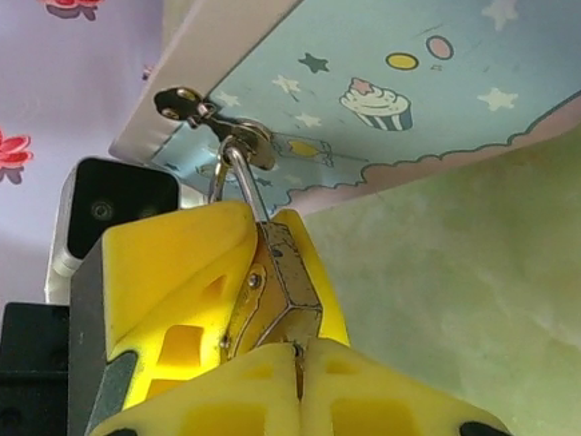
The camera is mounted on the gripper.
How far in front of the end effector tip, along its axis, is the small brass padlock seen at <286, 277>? 15 millimeters
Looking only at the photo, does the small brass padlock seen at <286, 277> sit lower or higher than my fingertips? higher
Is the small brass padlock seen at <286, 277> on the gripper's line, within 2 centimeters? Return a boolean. true
